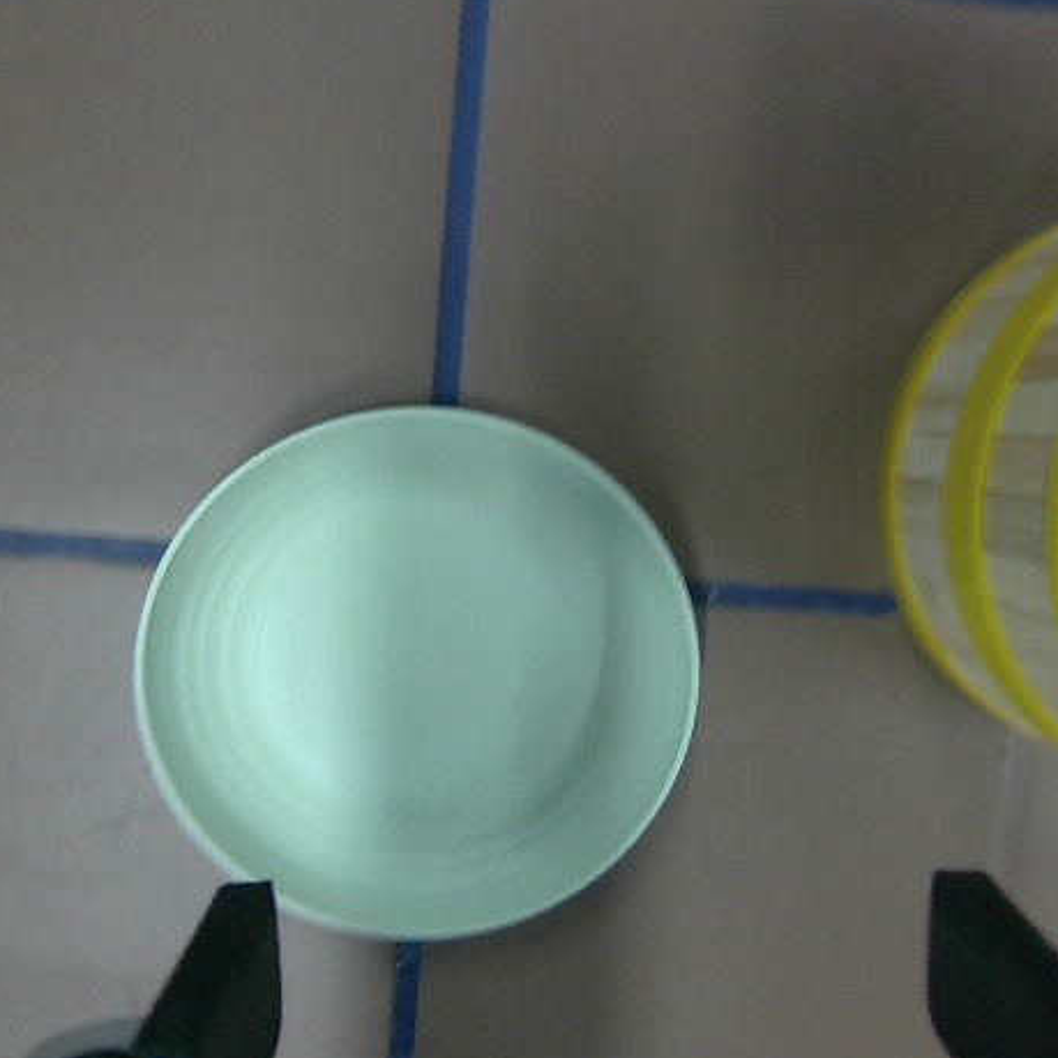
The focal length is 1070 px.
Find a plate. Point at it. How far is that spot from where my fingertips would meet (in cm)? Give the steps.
Where the fingertips would meet: pixel (596, 908), depth: about 16.0 cm
Plate: pixel (418, 658), depth: about 40.4 cm
Ahead = object depth - fingertip depth = 40.4 - 16.0 = 24.4 cm
Right of the fingertips: about -4.8 cm
Down from the fingertips: about -0.7 cm
Straight-line distance = sqrt(ahead^2 + right^2 + down^2) = sqrt(24.4^2 + (-4.8)^2 + (-0.7)^2) = 24.9 cm
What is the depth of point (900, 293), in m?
0.407
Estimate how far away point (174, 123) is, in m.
0.376
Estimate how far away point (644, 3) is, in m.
0.385
